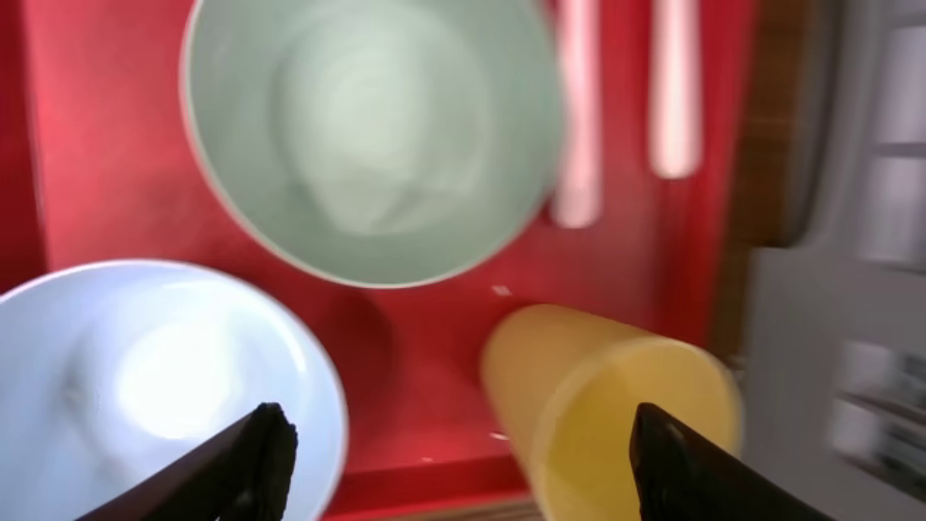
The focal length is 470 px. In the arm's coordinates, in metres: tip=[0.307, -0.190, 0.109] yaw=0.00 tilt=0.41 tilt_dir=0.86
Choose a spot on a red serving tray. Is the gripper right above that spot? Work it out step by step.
Red serving tray: at (107, 197)
Spot straight below the gripper: (390, 299)
Gap right in the image ≈ -0.103 m
Gap up in the image ≈ 0.045 m
Image right, in the arm's axes = (cos(yaw), sin(yaw)) = (cos(0.00), sin(0.00)) = (1.000, 0.000)
Image up, in the arm's axes = (-sin(yaw), cos(yaw)) = (0.000, 1.000)
Move = gap right * image right + gap up * image up = -0.103 * (1.000, 0.000) + 0.045 * (0.000, 1.000) = (-0.103, 0.045) m
Goal = tip + move = (0.307, -0.190) + (-0.103, 0.045) = (0.204, -0.145) m
Distance to move = sqrt((-0.103)^2 + 0.045^2) = 0.112 m
Lined up (within 0.02 m)? 0.112 >= 0.02, so no
